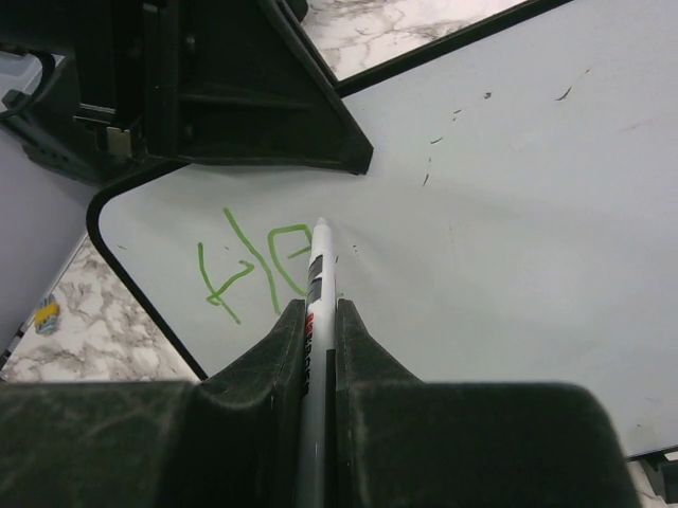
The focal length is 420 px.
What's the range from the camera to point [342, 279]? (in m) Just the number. 0.21
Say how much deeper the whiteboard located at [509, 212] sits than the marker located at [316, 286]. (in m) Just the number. 0.05
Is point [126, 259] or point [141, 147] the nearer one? point [141, 147]
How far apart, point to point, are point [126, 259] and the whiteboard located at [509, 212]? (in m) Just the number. 0.18
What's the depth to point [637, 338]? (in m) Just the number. 0.24
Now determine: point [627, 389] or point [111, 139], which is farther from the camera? point [627, 389]
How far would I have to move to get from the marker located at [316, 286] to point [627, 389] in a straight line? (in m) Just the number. 0.23
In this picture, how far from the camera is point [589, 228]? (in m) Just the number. 0.20
